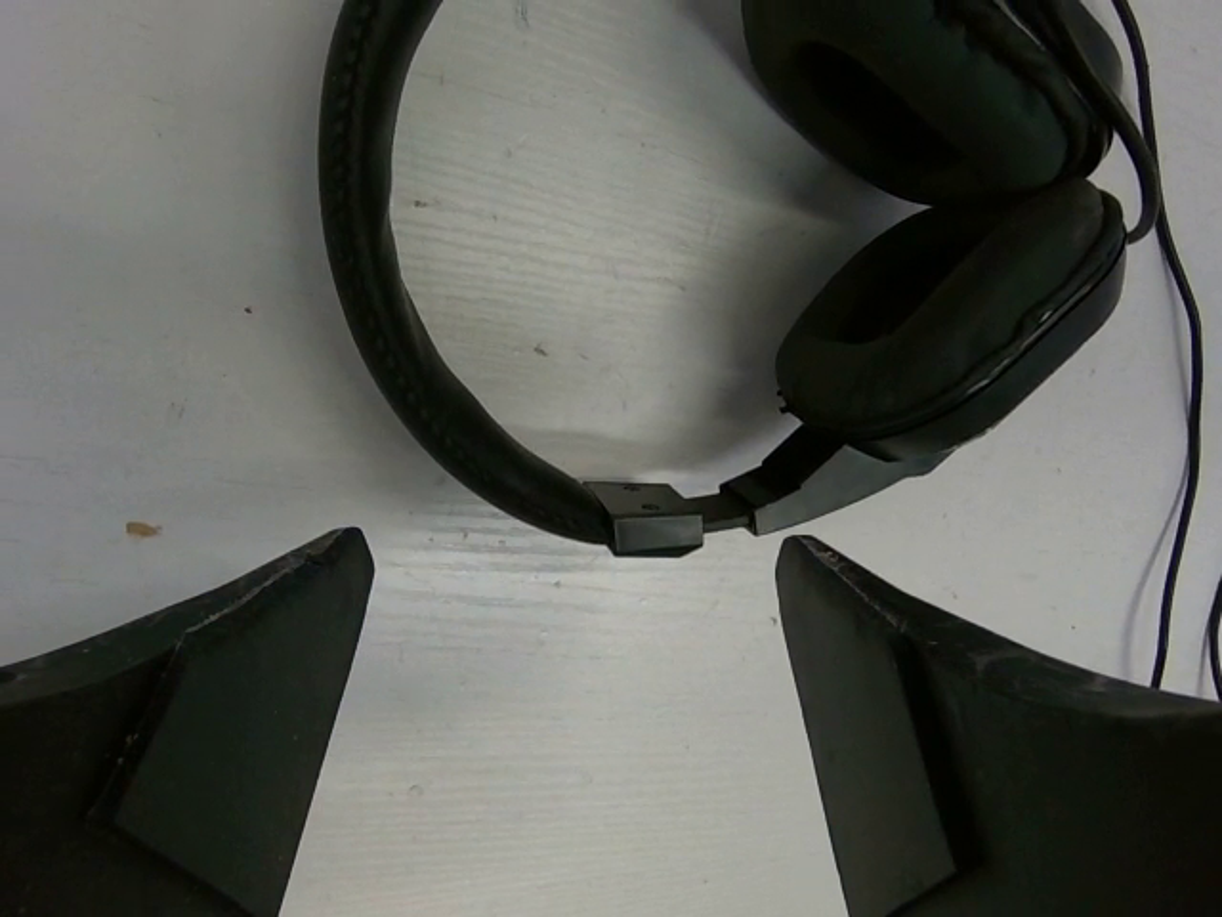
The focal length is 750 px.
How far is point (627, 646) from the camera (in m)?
0.232
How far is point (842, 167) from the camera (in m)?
0.221
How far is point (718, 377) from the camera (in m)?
0.222
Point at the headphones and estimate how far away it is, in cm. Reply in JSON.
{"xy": [969, 106], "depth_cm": 15.6}
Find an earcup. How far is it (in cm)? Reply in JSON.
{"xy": [951, 297], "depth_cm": 16.6}
